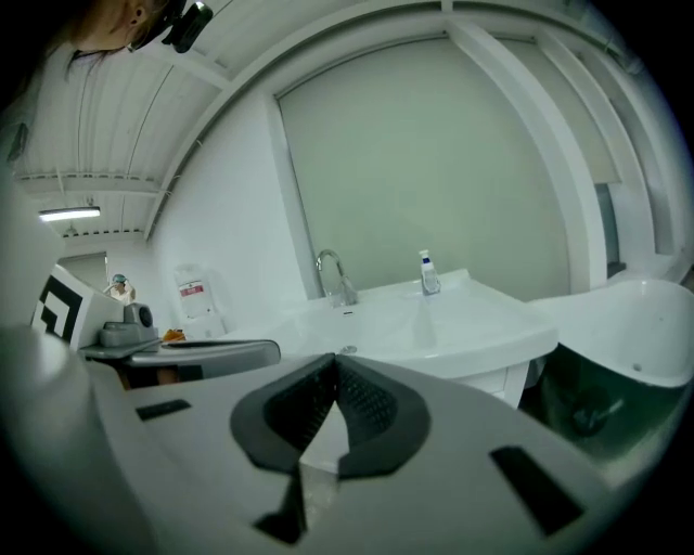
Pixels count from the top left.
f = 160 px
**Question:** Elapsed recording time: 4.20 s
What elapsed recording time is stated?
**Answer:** The stated elapsed recording time is 4.20 s.

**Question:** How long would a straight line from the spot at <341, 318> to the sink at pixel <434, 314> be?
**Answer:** About 357 mm apart.

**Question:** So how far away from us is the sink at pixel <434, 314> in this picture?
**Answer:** The depth is 403 mm.

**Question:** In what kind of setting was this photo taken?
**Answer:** The photo was taken in an indoor washroom-like area with pale walls and plumbing fixtures.

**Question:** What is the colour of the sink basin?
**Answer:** White

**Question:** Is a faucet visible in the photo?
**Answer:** Yes, a curved metallic faucet is visible.

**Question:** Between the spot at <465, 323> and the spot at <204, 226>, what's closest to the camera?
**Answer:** Pretty sure it's the spot at <465, 323>.

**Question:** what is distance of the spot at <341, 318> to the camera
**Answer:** The camera is 646 mm from the spot at <341, 318>.

